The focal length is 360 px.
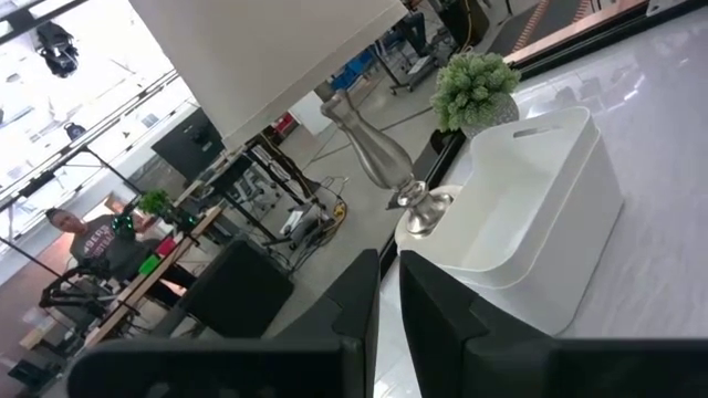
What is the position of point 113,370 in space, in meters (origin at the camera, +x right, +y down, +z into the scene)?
(-0.025, 0.017, 0.036)

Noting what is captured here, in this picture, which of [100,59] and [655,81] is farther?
[100,59]

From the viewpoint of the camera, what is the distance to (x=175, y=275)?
298.2 cm

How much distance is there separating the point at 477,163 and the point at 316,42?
0.228 m

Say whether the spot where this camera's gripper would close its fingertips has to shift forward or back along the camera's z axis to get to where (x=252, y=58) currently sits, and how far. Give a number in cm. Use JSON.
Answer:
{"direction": "forward", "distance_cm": 18.9}

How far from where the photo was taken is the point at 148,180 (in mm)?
3683

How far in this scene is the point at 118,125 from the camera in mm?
4036

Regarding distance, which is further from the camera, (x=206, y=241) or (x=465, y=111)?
(x=206, y=241)

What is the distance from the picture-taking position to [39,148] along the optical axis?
366.1 centimetres

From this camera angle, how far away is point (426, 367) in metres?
0.077

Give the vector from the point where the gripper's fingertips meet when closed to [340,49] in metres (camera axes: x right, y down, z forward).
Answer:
(-0.025, -0.153, 0.201)

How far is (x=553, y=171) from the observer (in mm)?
397

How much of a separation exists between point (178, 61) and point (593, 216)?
0.386 meters

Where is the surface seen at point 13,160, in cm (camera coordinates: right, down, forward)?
(-344.2, -42.1, 355.7)

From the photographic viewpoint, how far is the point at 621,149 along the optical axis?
1.316 ft

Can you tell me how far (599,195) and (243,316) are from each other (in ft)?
9.225

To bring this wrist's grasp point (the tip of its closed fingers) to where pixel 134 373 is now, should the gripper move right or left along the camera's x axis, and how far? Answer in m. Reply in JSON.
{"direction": "left", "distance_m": 0.033}

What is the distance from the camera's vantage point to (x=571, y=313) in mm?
300

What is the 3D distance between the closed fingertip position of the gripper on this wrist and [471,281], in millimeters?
187

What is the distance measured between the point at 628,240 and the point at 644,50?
1.148ft

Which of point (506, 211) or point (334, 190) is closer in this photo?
point (506, 211)

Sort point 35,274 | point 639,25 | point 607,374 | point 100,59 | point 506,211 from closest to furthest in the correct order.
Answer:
point 607,374
point 506,211
point 639,25
point 35,274
point 100,59

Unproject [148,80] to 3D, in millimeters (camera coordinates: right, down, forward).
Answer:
(-2420, -1423, 4121)

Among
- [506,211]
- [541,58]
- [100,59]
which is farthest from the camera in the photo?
[100,59]

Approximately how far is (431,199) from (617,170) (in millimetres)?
212

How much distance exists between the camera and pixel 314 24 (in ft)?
1.013

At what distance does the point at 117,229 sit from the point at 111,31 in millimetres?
2394
